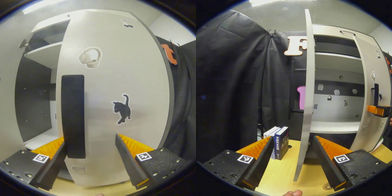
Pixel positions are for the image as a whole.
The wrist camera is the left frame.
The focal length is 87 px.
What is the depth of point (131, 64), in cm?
13.8
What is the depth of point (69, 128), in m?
0.116
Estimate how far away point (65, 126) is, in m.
0.115
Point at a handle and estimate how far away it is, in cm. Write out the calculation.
Location: (72, 117)
Endpoints: (61, 117), (84, 116)
Size in pixels = sqrt((84 - 61)^2 + (117 - 116)^2) = 23 px
Actual size: about 3.2 cm
Depth = focal length * actual size / size in pixels = 87 * 3.2 / 23 = 12.1 cm
